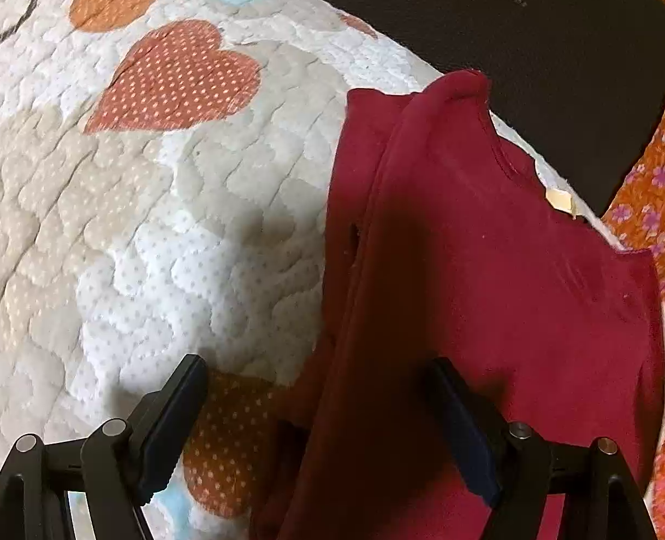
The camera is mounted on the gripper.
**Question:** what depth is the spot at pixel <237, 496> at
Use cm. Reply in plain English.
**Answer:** The distance between the lens and the spot at pixel <237, 496> is 10.8 centimeters.

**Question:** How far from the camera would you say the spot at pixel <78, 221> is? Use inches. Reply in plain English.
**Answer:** The z-distance from the camera to the spot at pixel <78, 221> is 4.3 inches.

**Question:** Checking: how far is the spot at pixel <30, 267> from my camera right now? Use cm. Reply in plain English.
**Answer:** The distance between the lens and the spot at pixel <30, 267> is 9.6 centimeters.

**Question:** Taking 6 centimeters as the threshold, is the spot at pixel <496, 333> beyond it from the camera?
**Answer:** Yes

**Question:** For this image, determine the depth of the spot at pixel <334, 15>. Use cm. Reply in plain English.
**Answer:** The distance from the camera to the spot at pixel <334, 15> is 21.6 centimeters.

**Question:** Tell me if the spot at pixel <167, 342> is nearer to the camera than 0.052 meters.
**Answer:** No

